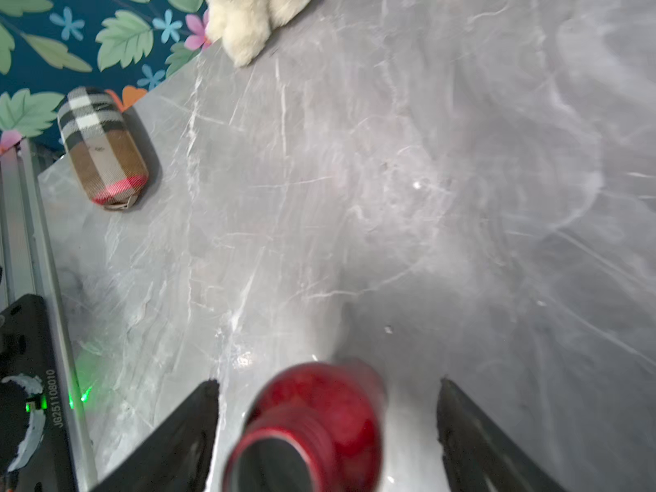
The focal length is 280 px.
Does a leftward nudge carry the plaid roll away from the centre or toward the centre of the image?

away from the centre

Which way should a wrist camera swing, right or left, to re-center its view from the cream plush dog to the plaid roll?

left

